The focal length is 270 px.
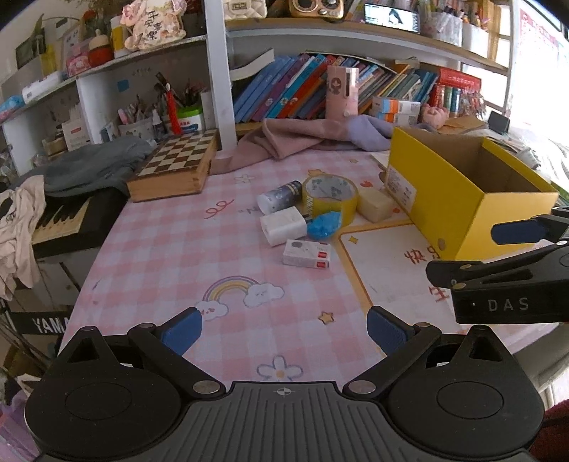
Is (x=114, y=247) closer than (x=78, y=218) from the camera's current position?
Yes

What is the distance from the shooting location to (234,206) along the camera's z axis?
43.2 cm

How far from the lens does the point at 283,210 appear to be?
36.2 centimetres

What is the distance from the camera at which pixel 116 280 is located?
1.015 ft

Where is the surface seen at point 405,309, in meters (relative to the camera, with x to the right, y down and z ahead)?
(0.133, 0.071, 0.267)

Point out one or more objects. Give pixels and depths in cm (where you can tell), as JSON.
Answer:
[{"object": "small white-and-red box", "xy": [308, 253], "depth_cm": 31.8}, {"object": "cream sponge block", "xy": [375, 204], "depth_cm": 37.2}, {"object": "open yellow cardboard box", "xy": [459, 199], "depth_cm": 27.0}, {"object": "pink cloth", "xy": [295, 140], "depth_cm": 57.5}, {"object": "small bottle", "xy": [279, 197], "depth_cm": 39.3}, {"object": "yellow tape roll", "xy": [329, 201]}]

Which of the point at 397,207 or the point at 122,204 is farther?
the point at 122,204

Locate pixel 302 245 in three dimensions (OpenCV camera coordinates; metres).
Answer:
(0.021, 0.000, 0.328)

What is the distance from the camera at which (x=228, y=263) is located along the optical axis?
331 mm

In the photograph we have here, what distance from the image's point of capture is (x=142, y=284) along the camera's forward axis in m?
0.304

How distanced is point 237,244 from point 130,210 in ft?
0.833

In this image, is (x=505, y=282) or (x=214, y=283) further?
(x=214, y=283)

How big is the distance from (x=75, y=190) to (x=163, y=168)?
23.1 centimetres

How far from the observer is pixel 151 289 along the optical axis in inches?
11.75

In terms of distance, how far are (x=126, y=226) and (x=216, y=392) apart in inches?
17.24

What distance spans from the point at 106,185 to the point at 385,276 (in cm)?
53.9

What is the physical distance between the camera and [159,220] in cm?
41.0

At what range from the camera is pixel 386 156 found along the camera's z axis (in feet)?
1.890
